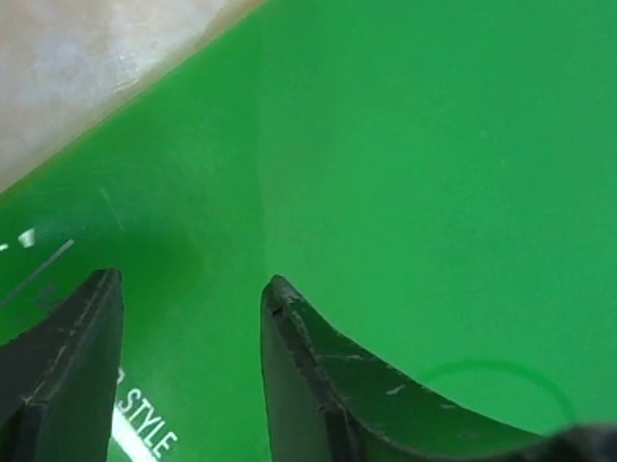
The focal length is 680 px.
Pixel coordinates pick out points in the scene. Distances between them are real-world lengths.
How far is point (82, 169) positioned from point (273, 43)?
0.059 m

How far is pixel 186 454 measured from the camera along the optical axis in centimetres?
18.4

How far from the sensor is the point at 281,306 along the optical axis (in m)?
0.122

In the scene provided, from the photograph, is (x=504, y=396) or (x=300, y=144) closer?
(x=300, y=144)

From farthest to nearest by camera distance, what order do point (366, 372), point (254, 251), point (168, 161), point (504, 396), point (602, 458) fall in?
point (504, 396)
point (254, 251)
point (168, 161)
point (366, 372)
point (602, 458)

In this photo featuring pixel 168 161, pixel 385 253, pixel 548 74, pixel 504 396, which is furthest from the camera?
pixel 504 396

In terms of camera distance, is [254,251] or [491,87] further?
[491,87]

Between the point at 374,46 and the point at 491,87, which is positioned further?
the point at 491,87

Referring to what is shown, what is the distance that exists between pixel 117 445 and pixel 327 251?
0.078 meters

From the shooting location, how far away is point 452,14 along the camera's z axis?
0.678 ft

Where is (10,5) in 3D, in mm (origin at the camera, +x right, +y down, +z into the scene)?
(-63, -48, 134)

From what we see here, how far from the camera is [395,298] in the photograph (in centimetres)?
21.6

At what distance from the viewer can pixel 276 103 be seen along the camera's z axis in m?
0.178

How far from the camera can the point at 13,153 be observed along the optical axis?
14.1 cm

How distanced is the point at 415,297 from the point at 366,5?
9.0 centimetres

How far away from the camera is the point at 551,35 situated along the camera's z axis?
9.14 inches

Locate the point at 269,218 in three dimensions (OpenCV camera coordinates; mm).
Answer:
(-11, -3, 184)

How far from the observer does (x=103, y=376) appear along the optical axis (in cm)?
11.6

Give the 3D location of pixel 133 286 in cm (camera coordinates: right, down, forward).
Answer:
(-4.3, 1.4, 16.5)

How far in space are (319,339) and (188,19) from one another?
0.090m

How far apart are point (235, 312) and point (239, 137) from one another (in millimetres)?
47

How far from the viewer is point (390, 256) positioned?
0.212 meters

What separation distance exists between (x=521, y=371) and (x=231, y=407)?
117 mm
